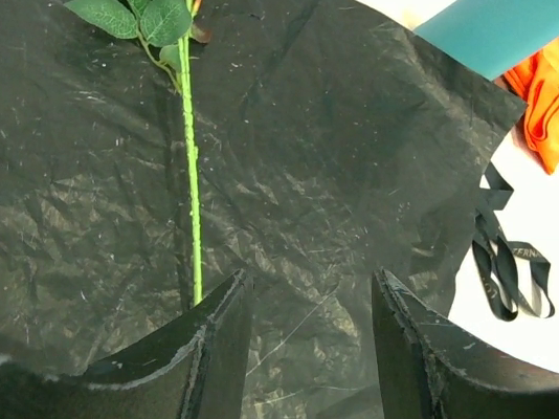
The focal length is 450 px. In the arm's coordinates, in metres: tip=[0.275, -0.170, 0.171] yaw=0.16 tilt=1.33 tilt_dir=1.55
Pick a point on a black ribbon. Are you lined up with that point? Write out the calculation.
Black ribbon: at (496, 252)
Going straight down, the gripper lands at: (154, 338)
Offset right in the picture ≈ 0.369 m
Offset up in the picture ≈ 0.128 m
Picture right, in the arm's axes = (cos(yaw), sin(yaw)) = (cos(0.16), sin(0.16)) = (0.987, 0.159)
Picture up, in the arm's axes = (-sin(yaw), cos(yaw)) = (-0.159, 0.987)
Move = offset right * picture right + offset up * picture up = 0.369 * (0.987, 0.159) + 0.128 * (-0.159, 0.987) = (0.344, 0.185) m
New position = tip + move = (0.275, -0.170) + (0.344, 0.185) = (0.619, 0.015) m
Distance to move = sqrt(0.344^2 + 0.185^2) = 0.391 m
Lined up (within 0.02 m)? 0.391 >= 0.02, so no
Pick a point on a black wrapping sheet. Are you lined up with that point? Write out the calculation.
Black wrapping sheet: at (24, 206)
Going straight down, the gripper lands at: (154, 338)
Offset right in the picture ≈ -0.081 m
Offset up in the picture ≈ 0.062 m
Picture right, in the arm's axes = (cos(yaw), sin(yaw)) = (cos(0.16), sin(0.16)) = (0.987, 0.159)
Picture up, in the arm's axes = (-sin(yaw), cos(yaw)) = (-0.159, 0.987)
Move = offset right * picture right + offset up * picture up = -0.081 * (0.987, 0.159) + 0.062 * (-0.159, 0.987) = (-0.090, 0.048) m
New position = tip + move = (0.275, -0.170) + (-0.090, 0.048) = (0.185, -0.122) m
Distance to move = sqrt((-0.090)^2 + 0.048^2) = 0.102 m
Lined up (within 0.02 m)? 0.102 >= 0.02, so no
